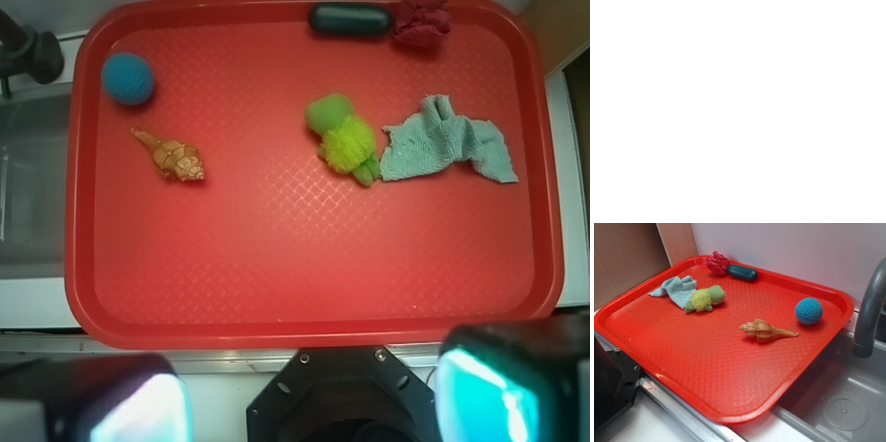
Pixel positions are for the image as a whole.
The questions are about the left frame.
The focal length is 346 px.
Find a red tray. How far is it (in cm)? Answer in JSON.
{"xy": [313, 292], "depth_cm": 28.2}
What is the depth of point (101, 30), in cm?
28.2
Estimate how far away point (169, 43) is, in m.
0.291
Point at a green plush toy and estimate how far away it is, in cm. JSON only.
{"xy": [344, 137], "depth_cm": 26.7}
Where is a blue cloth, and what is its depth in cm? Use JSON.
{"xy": [449, 146], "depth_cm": 27.3}
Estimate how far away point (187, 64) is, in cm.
29.0
